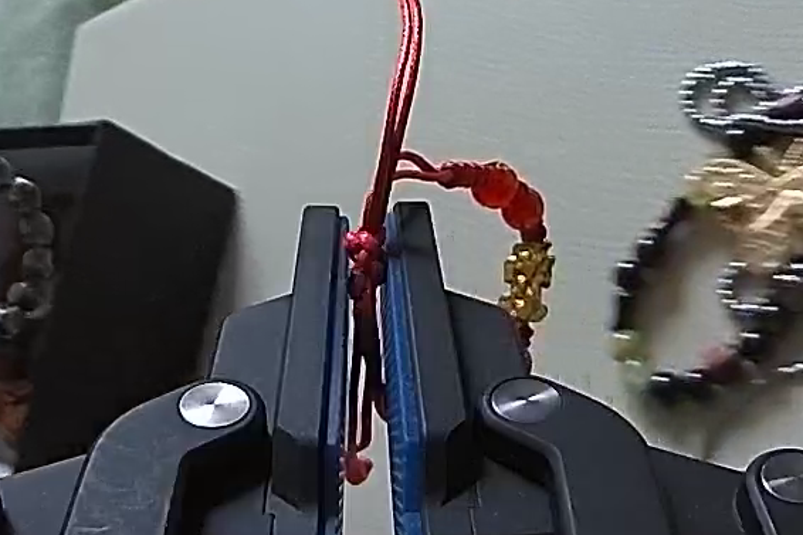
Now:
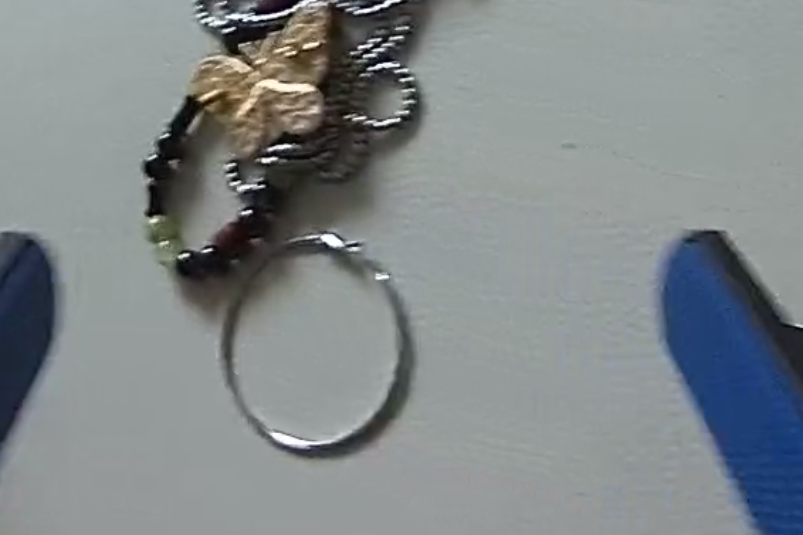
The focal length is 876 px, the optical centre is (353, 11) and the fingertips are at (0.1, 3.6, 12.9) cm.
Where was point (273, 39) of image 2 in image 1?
[801, 146]
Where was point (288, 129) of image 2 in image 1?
out of view
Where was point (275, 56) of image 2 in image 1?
out of view
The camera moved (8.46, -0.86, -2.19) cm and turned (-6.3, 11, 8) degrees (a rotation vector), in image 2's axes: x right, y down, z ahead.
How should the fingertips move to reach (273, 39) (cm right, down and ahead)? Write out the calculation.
Match in image 1: (801, 146)
Lens distortion: too large to triangulate
Depth ≈ 21.3 cm
Right of the camera = (x - centre x) · depth / focal length = (273 - 353) · 21.3 / 876 = -1.9 cm
Down from the camera = (y - centre y) · depth / focal length = (39 - 11) · 21.3 / 876 = 0.7 cm
From the fingertips = (right, down, depth) - fingertips = (-1.9, 0.7, 21.3) - (0.1, 3.6, 12.9) = (-2.0, -2.9, 8.4) cm
Between the fingers? no
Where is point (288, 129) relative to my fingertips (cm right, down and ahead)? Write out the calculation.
Match in image 1: out of view, so can't triangulate
Depth ≈ 20.0 cm
Right of the camera = (x - centre x) · depth / focal length = (288 - 353) · 20.0 / 876 = -1.5 cm
Down from the camera = (y - centre y) · depth / focal length = (129 - 11) · 20.0 / 876 = 2.7 cm
From the fingertips = (right, down, depth) - fingertips = (-1.5, 2.7, 20.0) - (0.1, 3.6, 12.9) = (-1.6, -0.9, 7.1) cm
Between the fingers? no
